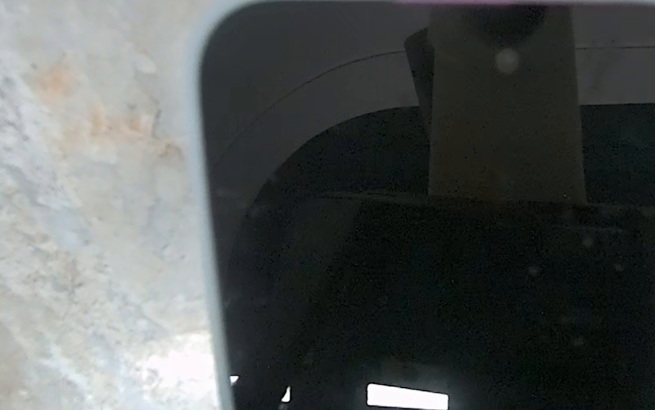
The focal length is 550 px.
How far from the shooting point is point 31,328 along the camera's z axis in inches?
4.78

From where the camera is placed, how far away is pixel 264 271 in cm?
9.1

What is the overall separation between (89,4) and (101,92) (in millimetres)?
13

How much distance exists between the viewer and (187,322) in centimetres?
11.2

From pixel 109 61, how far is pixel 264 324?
4.7 cm

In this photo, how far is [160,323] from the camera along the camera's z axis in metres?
0.11

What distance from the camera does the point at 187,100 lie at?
0.10m

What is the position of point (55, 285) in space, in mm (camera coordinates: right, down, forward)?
(-48, 13, 116)

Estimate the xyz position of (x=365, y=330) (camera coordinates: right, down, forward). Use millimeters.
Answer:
(7, 19, 90)

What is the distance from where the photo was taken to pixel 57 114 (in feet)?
0.34

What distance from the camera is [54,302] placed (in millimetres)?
118

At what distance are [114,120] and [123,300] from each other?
32 millimetres

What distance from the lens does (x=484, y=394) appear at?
0.288 ft

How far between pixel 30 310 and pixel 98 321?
0.01m

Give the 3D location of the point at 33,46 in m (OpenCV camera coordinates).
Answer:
(-0.046, -0.025, 0.100)

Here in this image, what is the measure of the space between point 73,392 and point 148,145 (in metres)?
0.05

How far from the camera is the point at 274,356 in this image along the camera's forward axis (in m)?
0.10
